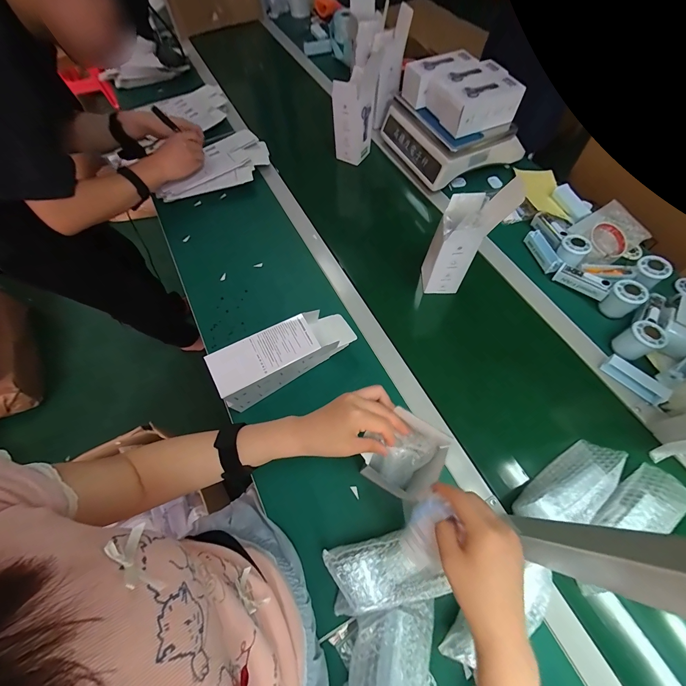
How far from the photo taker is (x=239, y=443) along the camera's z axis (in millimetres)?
346

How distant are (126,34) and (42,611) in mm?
1037

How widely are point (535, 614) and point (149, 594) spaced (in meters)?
0.467

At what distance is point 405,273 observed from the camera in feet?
3.517

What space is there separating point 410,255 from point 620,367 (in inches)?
25.49

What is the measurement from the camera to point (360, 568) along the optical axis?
41.1 centimetres

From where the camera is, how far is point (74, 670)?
12.6cm

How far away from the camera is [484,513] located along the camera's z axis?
28.5 cm

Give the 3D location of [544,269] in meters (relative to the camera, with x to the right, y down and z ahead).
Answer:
(0.441, -0.160, 0.675)

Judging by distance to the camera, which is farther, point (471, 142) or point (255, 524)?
point (471, 142)

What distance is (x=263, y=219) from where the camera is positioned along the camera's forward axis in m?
0.768

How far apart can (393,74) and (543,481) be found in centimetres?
99.9

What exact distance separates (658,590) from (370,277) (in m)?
0.997

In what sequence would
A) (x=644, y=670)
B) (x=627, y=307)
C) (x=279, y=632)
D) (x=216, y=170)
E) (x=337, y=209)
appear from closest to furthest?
(x=279, y=632) → (x=644, y=670) → (x=627, y=307) → (x=216, y=170) → (x=337, y=209)

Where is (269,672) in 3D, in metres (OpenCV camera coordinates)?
(-0.062, 0.279, 0.261)

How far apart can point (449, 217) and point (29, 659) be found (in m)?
0.644

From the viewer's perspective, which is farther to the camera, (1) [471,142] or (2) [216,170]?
(2) [216,170]

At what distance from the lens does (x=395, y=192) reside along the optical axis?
3.050 ft

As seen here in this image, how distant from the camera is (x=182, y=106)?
101.5 centimetres

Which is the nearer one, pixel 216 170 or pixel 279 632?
pixel 279 632

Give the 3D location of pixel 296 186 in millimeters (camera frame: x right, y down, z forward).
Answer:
(-229, -775, 1525)

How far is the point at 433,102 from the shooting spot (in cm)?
73.0

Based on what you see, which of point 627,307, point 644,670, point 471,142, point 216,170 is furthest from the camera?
point 216,170
